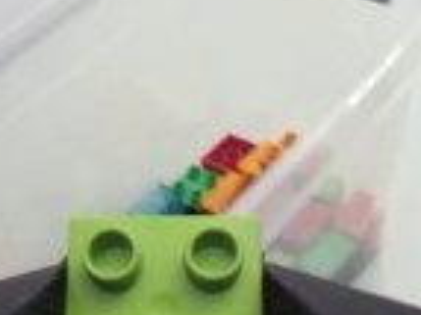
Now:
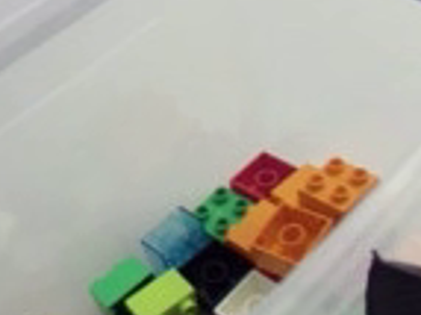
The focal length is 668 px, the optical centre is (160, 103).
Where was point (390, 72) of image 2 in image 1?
[328, 55]
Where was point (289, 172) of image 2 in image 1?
[251, 148]
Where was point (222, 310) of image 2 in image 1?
hidden
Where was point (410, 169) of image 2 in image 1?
[327, 125]
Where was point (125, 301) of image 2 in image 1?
hidden
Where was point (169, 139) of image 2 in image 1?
[146, 124]
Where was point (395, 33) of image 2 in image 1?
[330, 23]
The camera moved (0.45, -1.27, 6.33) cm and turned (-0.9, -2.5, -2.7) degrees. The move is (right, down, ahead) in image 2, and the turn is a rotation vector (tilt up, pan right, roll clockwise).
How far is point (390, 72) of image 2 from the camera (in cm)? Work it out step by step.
In image 1: (328, 55)
Lens distortion: too large to triangulate
Estimated depth ≈ 30.0 cm
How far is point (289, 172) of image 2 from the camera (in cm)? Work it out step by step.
In image 1: (251, 148)
Lens distortion: small
Without the rotation = (251, 148) rotated by (0.9, 2.5, 2.7) degrees = (279, 143)
Disparity in y = 143 - 172 = -29 px
Pixels from centre = 143 - 103 = 40 px
Depth = (focal length · move down - pixels from centre · move ahead) / disparity = (668 · (-1.27) - 40 · 6.33) / (-29) = (-848.36 - 253.2) / (-29) = -1101.56 / (-29) = 38.0 cm
